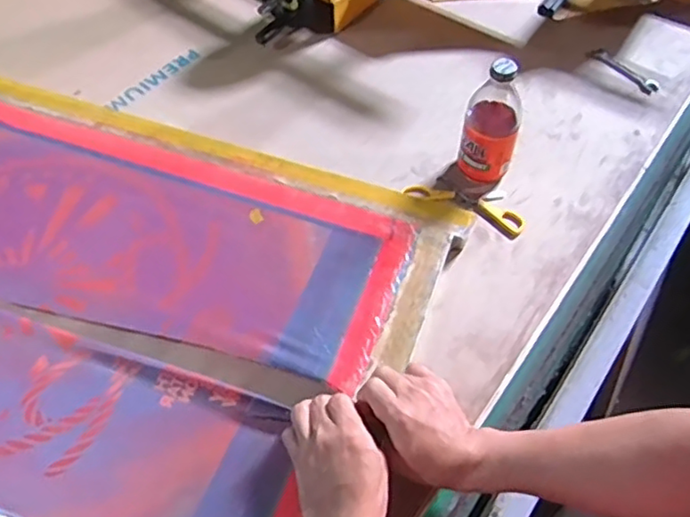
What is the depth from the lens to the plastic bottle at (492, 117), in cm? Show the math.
Edges: (508, 58), (475, 190)
Real size parallel to the image plane: about 16.3 cm
Size in the image = sqrt((508 - 475)^2 + (190 - 58)^2) = 136 px
Focal length: about 620 px
Depth = focal length * real size / size in the image = 620 * 16.3 / 136 = 74.3 cm
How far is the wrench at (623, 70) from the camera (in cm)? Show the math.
Edges: (590, 51), (657, 92)
Real size parallel to the image plane: about 11.8 cm
Size in the image = sqrt((657 - 590)^2 + (92 - 51)^2) = 79 px
Depth = focal length * real size / size in the image = 620 * 11.8 / 79 = 92.6 cm
